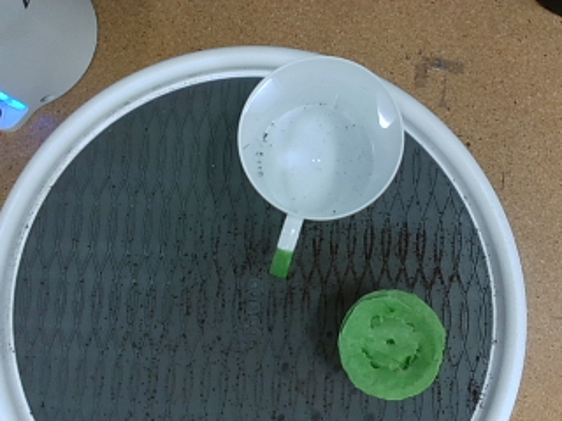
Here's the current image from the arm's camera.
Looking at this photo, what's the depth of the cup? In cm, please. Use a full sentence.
From the lens, the cup is about 30.3 centimetres away.
